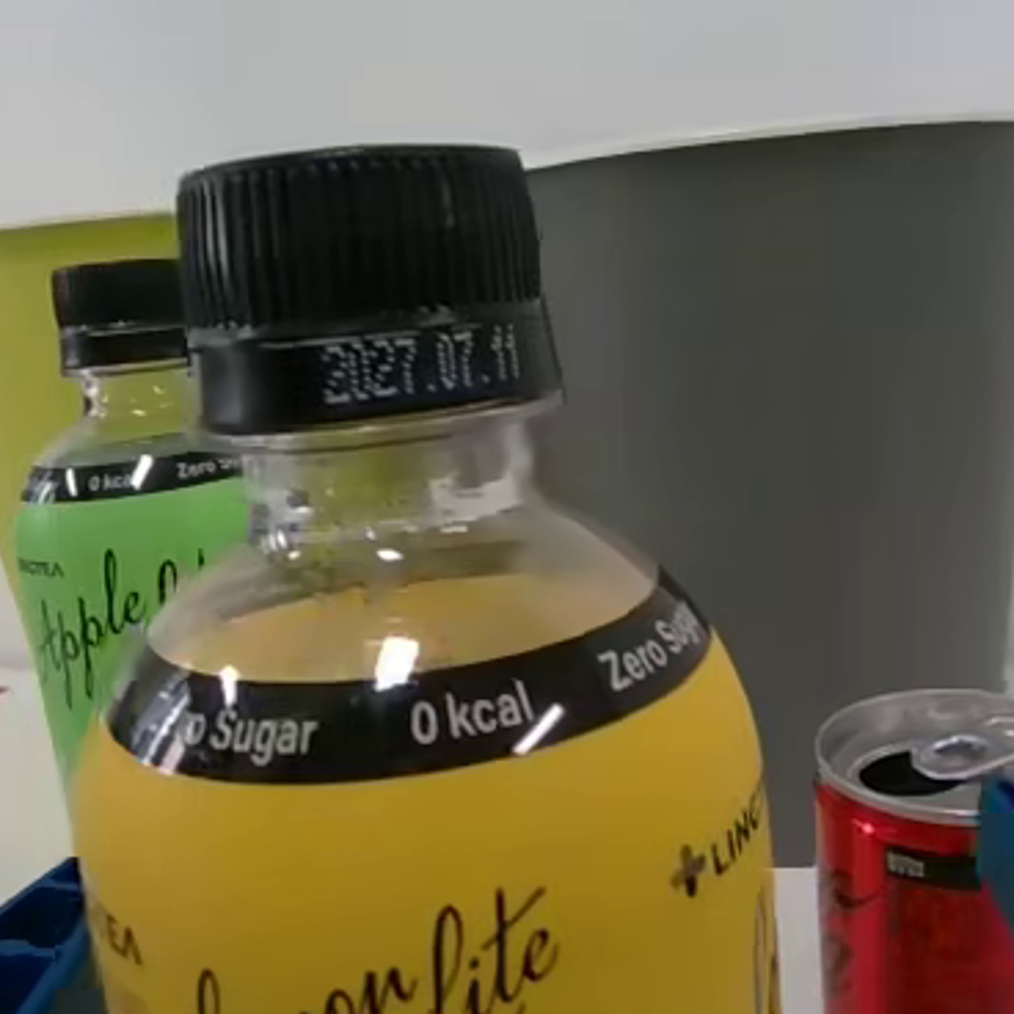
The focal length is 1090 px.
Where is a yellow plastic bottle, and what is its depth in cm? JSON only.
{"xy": [447, 949], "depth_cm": 7.5}
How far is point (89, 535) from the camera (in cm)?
21.4
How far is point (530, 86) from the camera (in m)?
0.484
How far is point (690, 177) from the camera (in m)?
0.291
